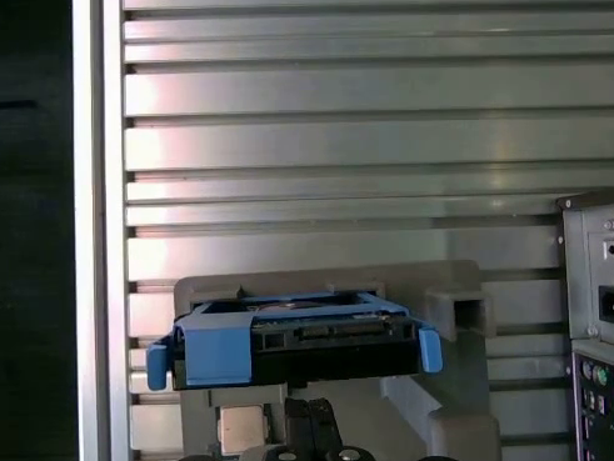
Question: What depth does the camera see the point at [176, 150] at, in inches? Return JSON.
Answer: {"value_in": 13.8}

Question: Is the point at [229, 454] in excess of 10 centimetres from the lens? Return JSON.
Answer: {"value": true}

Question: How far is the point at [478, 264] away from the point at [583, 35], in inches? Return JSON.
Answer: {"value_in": 7.4}

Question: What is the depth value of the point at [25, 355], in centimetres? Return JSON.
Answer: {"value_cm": 109.3}

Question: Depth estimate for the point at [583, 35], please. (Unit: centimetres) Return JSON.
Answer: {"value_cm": 37.5}

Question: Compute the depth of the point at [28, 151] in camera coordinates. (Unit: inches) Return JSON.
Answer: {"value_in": 43.8}

